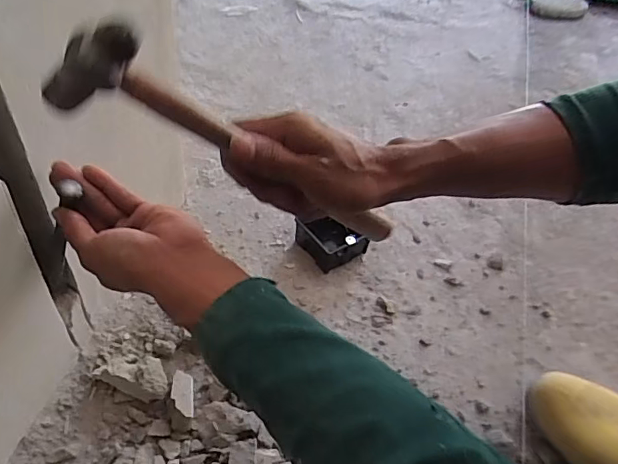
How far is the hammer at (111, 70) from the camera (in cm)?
37.0
